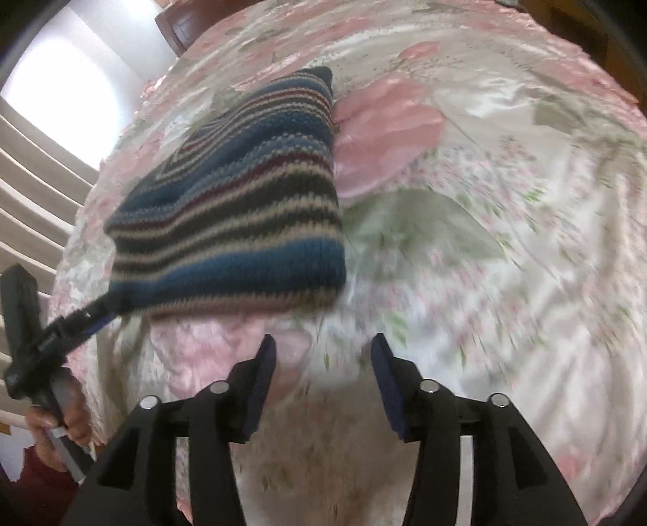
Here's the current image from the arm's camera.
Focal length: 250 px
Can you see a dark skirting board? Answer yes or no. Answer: No.
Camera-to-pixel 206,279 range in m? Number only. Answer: 0.141
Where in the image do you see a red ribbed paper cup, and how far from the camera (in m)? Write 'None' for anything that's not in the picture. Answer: None
